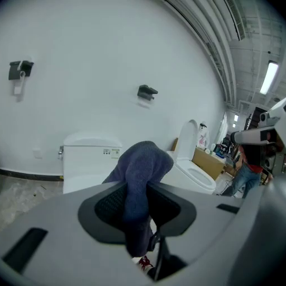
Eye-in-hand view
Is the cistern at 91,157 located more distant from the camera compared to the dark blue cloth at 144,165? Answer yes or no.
Yes.
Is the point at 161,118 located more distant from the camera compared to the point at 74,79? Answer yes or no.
Yes.
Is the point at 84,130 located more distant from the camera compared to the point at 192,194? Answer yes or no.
Yes.
